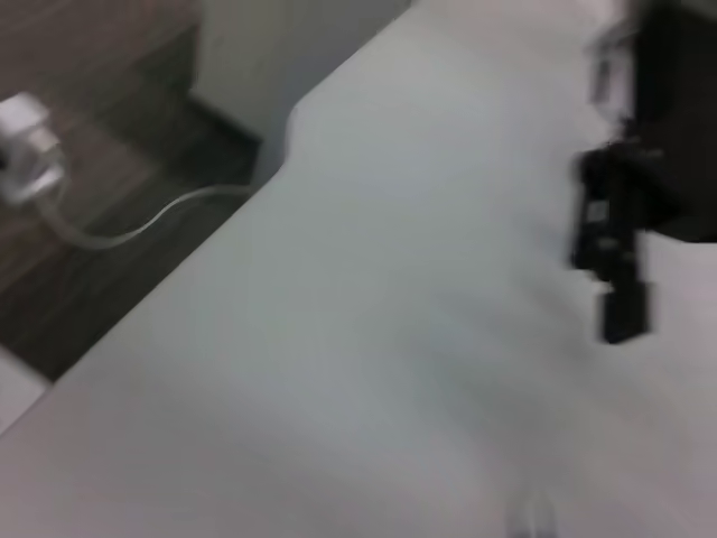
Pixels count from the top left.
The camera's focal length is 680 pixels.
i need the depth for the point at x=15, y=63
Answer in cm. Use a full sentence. The distance from the camera to the point at x=15, y=63 is 130.1 cm.
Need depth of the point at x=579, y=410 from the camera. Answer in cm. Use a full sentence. The picture puts the point at x=579, y=410 at a depth of 33.1 cm.
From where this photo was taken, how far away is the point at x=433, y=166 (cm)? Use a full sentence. The camera sees the point at x=433, y=166 at a depth of 40.9 cm.
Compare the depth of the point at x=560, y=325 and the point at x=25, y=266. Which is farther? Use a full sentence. Of the point at x=560, y=325 and the point at x=25, y=266, the more distant from the viewpoint is the point at x=25, y=266.
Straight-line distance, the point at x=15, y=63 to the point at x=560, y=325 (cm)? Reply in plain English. Straight-line distance, the point at x=15, y=63 to the point at x=560, y=325: 128.7 cm.
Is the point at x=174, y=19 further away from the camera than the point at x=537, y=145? yes
